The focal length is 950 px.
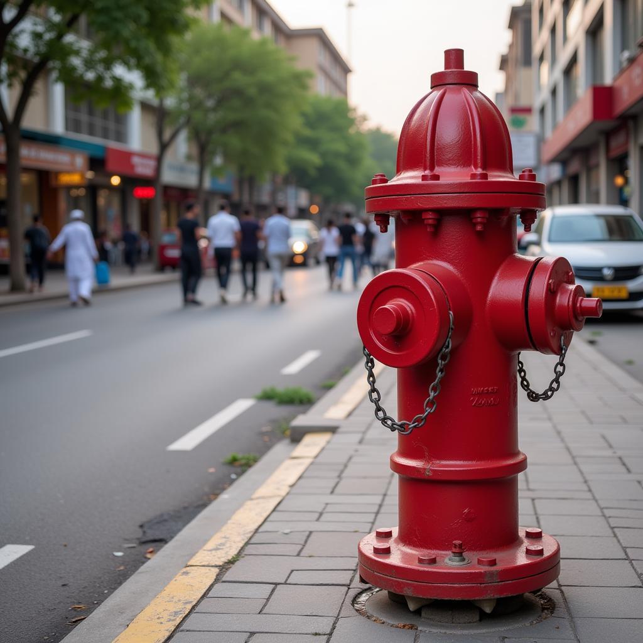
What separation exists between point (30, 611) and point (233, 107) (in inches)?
1484

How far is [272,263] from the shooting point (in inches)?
752

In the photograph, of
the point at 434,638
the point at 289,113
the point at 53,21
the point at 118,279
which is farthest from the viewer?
the point at 289,113

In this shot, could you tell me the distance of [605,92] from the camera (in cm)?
2391

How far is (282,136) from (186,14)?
2069 centimetres

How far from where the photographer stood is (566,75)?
121 ft

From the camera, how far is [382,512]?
4.40 meters

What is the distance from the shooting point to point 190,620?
3.12 meters

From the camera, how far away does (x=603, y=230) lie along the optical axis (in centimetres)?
1503

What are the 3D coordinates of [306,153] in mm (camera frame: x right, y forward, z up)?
(-972, 62344, 11067)

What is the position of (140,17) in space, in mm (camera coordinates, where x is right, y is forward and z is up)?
(-3670, 19172, 6164)

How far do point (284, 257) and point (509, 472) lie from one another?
16458 mm

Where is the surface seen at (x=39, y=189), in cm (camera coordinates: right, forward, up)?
(-1009, 3391, 474)

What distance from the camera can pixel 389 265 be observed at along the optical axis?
3206cm

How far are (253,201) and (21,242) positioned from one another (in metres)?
34.8

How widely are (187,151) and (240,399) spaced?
4078cm

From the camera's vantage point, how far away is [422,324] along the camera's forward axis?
9.61 ft

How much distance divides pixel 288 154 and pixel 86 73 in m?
39.7

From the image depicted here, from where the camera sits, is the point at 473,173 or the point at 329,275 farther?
the point at 329,275

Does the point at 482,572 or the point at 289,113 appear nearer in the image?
the point at 482,572

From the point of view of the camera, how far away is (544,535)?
332cm

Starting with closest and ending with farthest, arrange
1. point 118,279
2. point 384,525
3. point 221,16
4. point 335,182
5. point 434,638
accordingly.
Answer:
1. point 434,638
2. point 384,525
3. point 118,279
4. point 221,16
5. point 335,182

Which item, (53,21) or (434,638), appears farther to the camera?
(53,21)
